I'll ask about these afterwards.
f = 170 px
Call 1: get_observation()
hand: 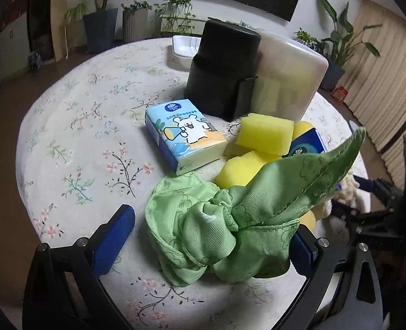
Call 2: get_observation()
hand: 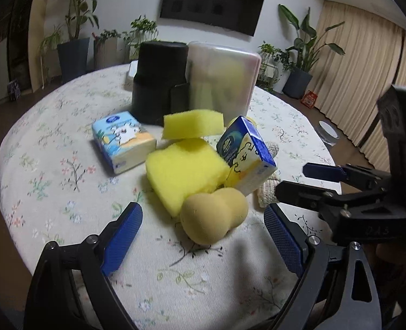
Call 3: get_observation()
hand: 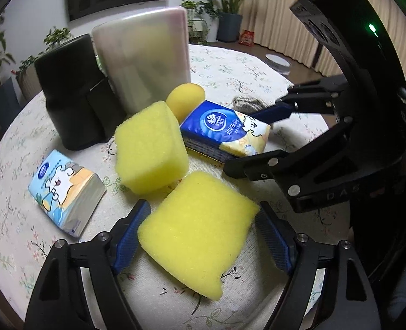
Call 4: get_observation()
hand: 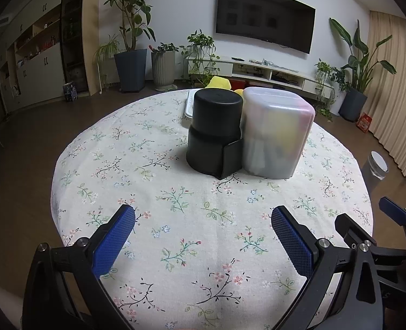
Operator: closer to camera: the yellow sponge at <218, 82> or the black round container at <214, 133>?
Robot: Of the yellow sponge at <218, 82> and the black round container at <214, 133>, nearest the camera position is the black round container.
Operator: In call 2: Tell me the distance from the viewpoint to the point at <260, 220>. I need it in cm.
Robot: The range from the camera to the point at <260, 220> is 14.7 centimeters.
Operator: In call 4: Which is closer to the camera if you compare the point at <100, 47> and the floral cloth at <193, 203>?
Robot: Looking at the point at <100, 47> and the floral cloth at <193, 203>, the camera sits closer to the floral cloth at <193, 203>.
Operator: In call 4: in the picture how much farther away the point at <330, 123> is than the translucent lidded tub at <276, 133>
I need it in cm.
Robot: Relative to the translucent lidded tub at <276, 133>, the point at <330, 123> is further back by 137.7 centimeters.
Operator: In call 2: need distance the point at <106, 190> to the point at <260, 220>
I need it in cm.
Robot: Straight-line distance, the point at <106, 190> to the point at <260, 220>: 14.7 centimeters.
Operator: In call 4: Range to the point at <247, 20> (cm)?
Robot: The camera sees the point at <247, 20> at a depth of 139.7 centimeters.
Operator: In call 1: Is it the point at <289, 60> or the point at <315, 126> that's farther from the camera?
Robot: Of the point at <289, 60> and the point at <315, 126>, the camera is farther from the point at <315, 126>.
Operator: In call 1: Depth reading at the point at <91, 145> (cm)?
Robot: The range from the camera to the point at <91, 145> is 14.4 centimeters.
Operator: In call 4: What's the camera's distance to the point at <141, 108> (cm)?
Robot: The camera depth at the point at <141, 108> is 41.6 centimeters.
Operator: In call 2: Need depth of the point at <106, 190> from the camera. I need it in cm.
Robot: Relative to the camera, the point at <106, 190> sits at a depth of 13.6 centimeters.
